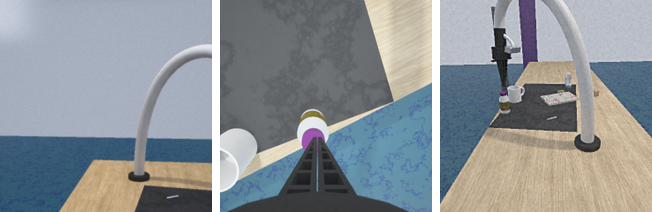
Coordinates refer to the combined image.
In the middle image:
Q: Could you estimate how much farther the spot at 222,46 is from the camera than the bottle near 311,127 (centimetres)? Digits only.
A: 5.0
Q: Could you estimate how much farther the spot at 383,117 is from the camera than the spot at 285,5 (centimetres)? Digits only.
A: 73.0
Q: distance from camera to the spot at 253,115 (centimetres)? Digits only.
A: 28.3
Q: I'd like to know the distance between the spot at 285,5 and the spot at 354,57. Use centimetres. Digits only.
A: 14.4
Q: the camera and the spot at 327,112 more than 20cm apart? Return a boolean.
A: True
